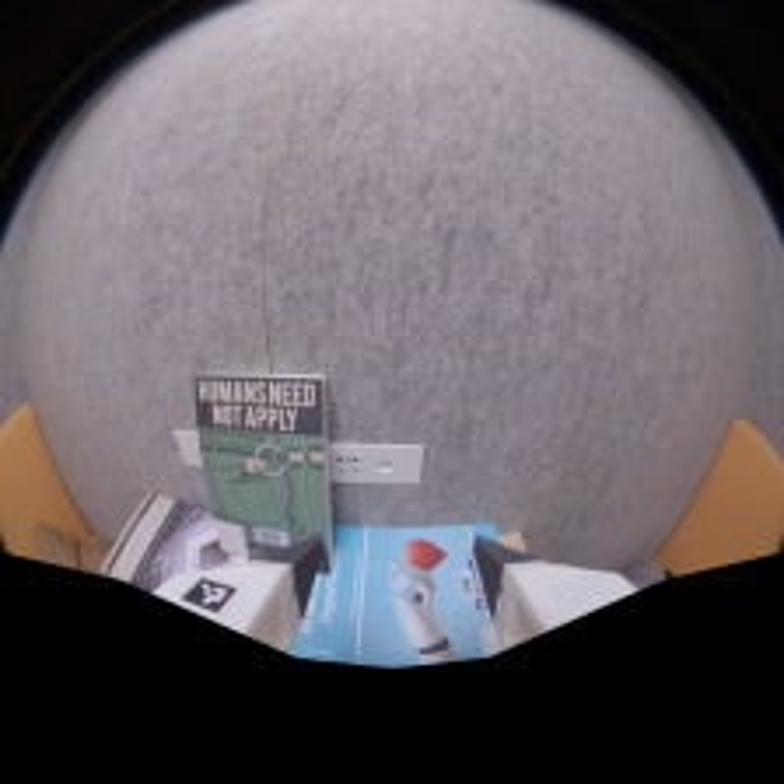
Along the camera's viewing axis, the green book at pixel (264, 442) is 26 centimetres out.
